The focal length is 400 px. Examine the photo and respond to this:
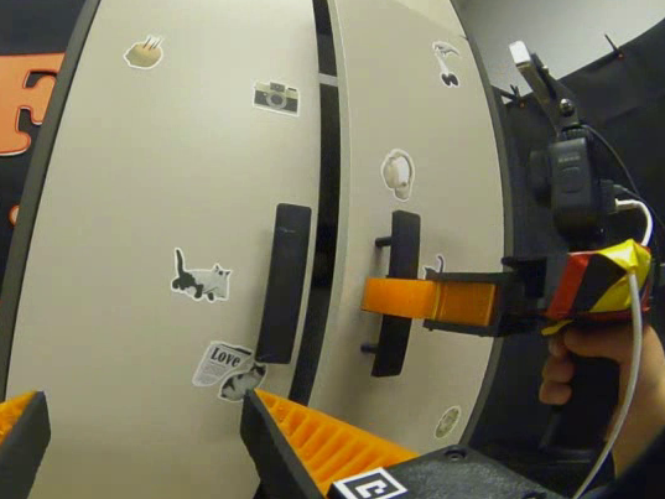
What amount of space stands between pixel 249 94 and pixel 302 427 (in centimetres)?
34.3

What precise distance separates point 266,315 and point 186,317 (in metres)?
0.072

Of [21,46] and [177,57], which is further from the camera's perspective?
[21,46]

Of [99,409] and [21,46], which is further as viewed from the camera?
[21,46]

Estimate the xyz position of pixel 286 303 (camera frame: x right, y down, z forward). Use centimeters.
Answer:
(-3.6, 5.0, 32.1)

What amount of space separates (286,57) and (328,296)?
28.3 cm

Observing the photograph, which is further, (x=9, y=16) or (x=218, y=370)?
(x=9, y=16)

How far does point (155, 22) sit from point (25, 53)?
0.607m

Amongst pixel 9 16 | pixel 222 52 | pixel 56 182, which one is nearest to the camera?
pixel 56 182

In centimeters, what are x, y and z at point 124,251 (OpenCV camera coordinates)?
(-17.3, 0.5, 30.0)

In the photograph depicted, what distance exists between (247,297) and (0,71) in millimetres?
840

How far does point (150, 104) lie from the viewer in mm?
318

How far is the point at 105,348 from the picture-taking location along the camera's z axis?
289 millimetres

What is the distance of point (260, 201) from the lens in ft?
1.161

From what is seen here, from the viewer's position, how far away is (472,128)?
44.5 centimetres

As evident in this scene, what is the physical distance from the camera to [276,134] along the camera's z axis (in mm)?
367

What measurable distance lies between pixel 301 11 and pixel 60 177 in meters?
0.360

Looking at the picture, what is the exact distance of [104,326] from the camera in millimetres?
289

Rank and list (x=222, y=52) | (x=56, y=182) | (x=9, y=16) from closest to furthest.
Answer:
(x=56, y=182) < (x=222, y=52) < (x=9, y=16)

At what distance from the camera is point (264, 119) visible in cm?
36.4

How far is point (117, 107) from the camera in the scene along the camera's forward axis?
0.997 feet

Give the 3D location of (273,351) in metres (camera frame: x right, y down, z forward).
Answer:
(-0.043, 0.094, 0.317)

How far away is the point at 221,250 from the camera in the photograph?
0.336m
